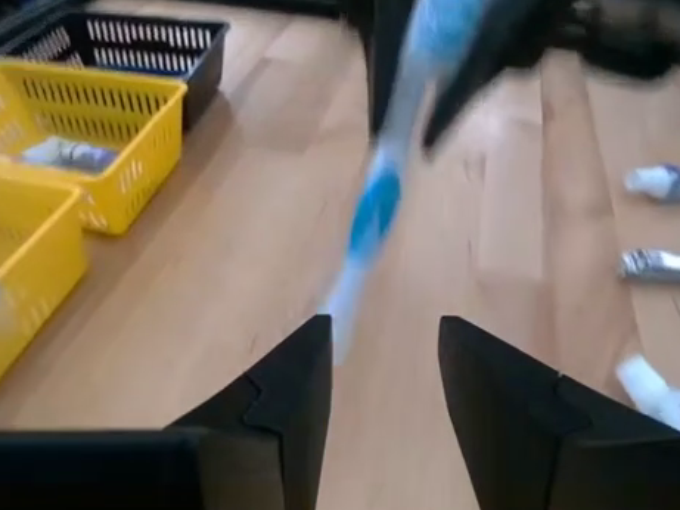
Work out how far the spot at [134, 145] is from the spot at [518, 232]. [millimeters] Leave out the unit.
249
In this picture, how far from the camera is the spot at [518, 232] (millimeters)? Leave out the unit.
320
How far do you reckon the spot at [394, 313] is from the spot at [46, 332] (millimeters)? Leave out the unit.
190
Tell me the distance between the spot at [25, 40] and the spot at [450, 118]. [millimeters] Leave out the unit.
399
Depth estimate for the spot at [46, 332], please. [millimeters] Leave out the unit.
256
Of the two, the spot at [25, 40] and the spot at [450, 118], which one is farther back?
spot at [25, 40]
